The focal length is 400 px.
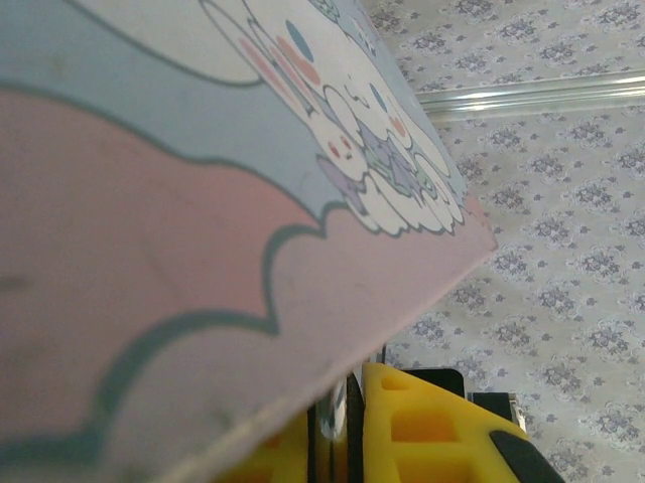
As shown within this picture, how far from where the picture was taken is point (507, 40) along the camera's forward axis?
61.0cm

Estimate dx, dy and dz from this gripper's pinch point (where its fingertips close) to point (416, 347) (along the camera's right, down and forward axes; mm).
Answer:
(145, 138, 556)

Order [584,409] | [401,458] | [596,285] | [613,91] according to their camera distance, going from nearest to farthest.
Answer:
[401,458] < [584,409] < [596,285] < [613,91]

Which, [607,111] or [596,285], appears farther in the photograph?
[607,111]

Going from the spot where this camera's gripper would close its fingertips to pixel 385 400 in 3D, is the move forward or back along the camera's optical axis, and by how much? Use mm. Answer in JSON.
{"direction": "back", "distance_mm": 21}

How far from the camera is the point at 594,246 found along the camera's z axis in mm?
615

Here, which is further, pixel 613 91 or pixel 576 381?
pixel 613 91

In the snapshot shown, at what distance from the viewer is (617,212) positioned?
0.618 meters

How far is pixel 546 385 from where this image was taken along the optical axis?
0.580 metres

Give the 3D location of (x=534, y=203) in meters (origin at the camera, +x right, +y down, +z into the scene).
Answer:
(0.348, -0.065, 0.661)

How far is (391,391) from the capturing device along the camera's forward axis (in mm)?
76

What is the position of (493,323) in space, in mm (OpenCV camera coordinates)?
(265, 130, 628)

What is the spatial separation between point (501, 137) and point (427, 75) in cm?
17.3

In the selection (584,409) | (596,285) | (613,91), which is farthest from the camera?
(613,91)

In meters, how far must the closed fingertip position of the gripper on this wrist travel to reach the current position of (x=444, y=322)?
0.596

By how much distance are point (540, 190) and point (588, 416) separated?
35.2cm

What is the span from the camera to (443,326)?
2.125 feet

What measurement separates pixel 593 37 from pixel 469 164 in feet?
0.833

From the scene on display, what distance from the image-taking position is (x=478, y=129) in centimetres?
72.8

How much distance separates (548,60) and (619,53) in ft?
0.322

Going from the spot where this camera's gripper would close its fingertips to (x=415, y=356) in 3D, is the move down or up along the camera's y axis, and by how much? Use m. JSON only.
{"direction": "down", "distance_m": 0.152}

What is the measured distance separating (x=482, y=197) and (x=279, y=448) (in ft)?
2.296

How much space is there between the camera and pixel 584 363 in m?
0.574

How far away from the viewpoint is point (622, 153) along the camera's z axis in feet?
2.102

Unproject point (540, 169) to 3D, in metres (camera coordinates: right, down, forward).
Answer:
(0.366, -0.125, 0.674)

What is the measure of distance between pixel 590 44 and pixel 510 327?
0.453 meters

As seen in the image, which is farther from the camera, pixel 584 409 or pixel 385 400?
pixel 584 409
